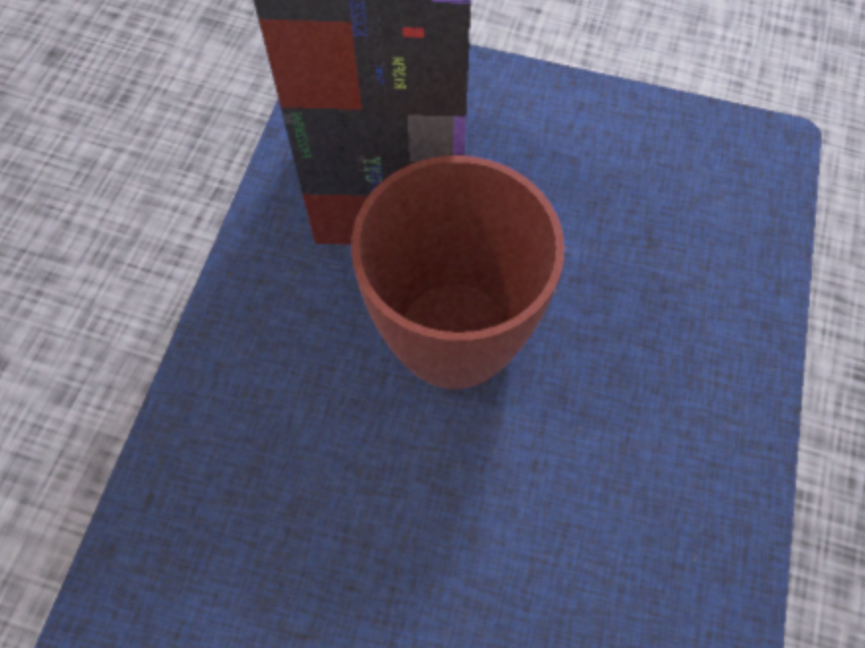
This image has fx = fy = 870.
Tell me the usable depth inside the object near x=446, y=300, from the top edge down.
Approx. 9.4 centimetres.
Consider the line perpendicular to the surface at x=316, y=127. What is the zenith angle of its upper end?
Approx. 90°.
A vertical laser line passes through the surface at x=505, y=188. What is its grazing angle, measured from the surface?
Approx. 3°.
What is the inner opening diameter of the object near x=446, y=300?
Approx. 8.5 centimetres.
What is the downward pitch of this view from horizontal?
Approx. 65°.
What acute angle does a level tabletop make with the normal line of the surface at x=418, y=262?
Approx. 12°.
